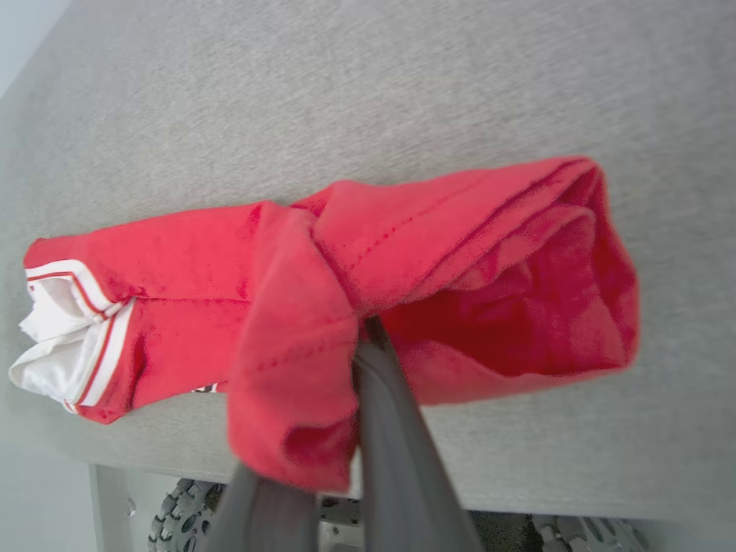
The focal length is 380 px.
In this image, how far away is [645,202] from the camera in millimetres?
141

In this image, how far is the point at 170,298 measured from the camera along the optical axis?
0.770 feet

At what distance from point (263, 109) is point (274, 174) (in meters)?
0.039

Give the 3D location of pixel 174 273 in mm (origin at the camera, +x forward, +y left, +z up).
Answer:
(220, 118, 2)

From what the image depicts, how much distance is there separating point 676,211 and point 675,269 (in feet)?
0.067

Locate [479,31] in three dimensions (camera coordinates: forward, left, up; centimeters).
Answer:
(16.1, -4.7, 10.4)

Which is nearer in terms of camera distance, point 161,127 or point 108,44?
point 161,127

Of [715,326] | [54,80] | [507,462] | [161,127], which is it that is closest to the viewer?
[715,326]

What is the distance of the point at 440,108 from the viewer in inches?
6.63

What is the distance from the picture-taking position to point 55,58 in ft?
1.168

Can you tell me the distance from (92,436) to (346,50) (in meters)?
0.388

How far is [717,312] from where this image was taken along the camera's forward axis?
0.134m

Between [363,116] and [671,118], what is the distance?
12.0cm

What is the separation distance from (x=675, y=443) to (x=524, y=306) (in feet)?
0.248

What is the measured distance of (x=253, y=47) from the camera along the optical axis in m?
0.213

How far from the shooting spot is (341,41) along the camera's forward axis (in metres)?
0.188

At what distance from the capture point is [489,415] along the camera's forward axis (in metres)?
0.168

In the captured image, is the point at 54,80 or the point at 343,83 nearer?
the point at 343,83

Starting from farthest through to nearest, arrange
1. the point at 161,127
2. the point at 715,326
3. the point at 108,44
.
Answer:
1. the point at 108,44
2. the point at 161,127
3. the point at 715,326

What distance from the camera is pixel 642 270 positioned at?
0.467 ft

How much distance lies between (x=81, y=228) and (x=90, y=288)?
8.6 cm

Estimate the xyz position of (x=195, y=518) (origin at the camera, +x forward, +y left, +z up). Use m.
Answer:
(0.521, 0.250, -0.353)

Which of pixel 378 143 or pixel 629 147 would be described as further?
pixel 378 143
